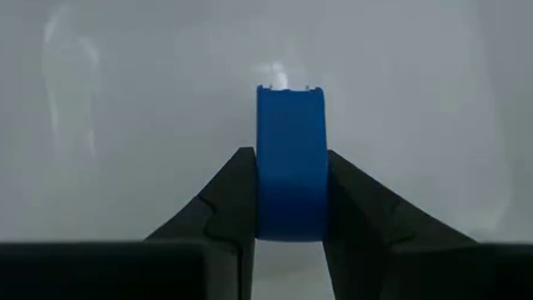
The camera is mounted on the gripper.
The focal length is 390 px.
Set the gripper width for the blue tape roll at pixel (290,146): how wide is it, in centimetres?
1.6 centimetres
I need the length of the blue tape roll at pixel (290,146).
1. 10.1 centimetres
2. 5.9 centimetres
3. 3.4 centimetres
3
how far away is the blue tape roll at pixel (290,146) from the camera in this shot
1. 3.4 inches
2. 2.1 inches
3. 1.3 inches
1
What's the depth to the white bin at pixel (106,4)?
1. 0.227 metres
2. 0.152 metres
2
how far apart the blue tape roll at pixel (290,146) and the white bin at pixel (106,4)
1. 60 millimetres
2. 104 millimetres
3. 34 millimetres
2
